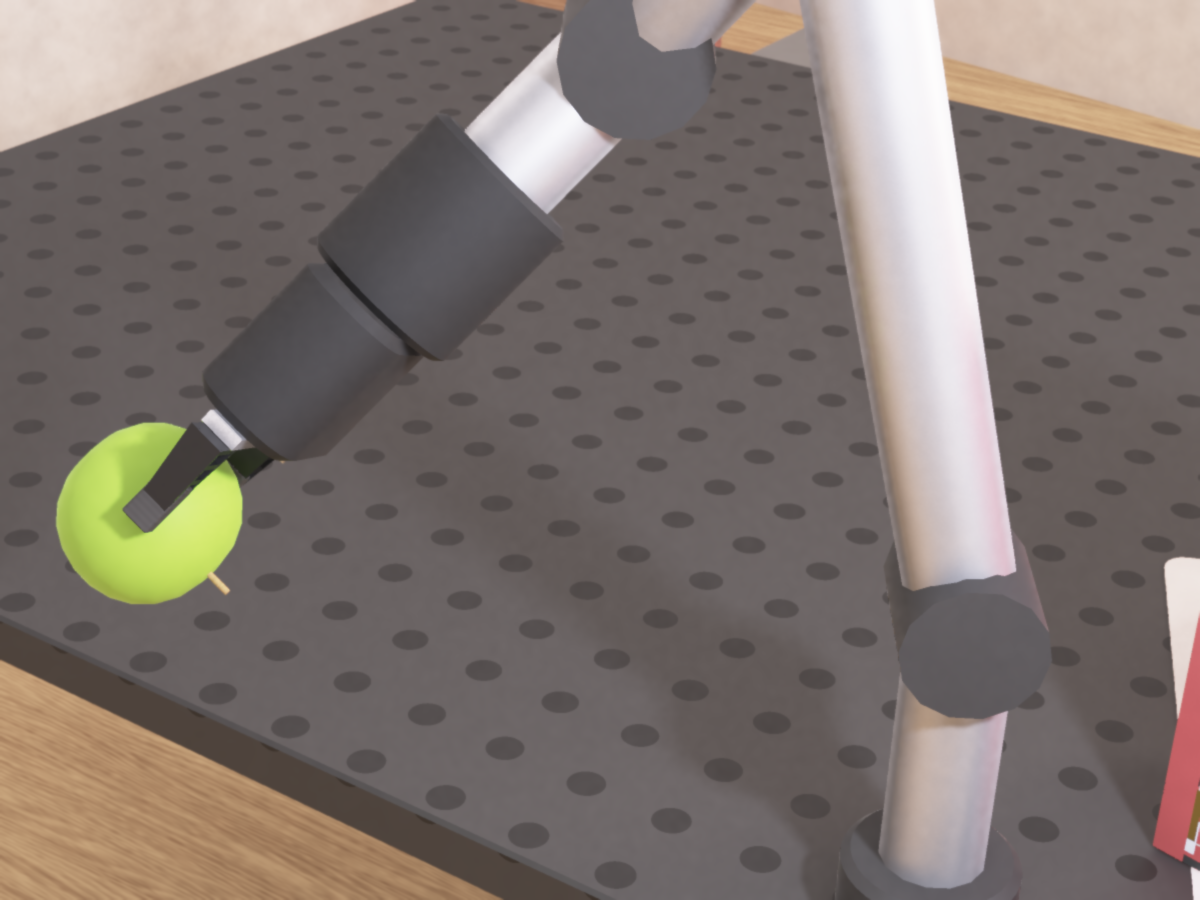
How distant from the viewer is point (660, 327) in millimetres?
1407

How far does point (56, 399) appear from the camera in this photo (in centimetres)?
128.8

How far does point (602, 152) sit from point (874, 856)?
1.030 feet

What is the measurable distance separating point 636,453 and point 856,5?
58.5cm

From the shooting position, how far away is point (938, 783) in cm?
83.7

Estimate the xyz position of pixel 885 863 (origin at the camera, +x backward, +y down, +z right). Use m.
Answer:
(-0.873, 0.170, 0.118)

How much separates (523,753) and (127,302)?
0.562 meters

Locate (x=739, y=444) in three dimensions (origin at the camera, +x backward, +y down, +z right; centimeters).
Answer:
(-126.6, -0.3, 8.3)

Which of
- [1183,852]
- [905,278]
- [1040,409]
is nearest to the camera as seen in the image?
[905,278]

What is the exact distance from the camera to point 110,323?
1.384m

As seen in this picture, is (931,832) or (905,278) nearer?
(905,278)

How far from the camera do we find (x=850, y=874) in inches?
34.31

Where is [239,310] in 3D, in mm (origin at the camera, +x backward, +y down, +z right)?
(-1408, -93, -240)

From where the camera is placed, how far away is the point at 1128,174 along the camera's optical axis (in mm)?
1689

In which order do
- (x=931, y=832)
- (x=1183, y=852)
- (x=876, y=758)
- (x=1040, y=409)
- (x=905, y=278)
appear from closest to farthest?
(x=905, y=278), (x=931, y=832), (x=1183, y=852), (x=876, y=758), (x=1040, y=409)

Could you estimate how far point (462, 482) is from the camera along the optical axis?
1.214 m

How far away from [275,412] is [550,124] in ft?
0.475

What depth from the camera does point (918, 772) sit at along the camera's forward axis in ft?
2.753

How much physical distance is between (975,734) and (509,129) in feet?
0.967

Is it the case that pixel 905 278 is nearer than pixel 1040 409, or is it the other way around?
pixel 905 278

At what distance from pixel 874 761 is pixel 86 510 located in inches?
15.81

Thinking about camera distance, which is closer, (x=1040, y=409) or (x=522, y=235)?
(x=522, y=235)

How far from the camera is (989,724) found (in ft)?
2.712
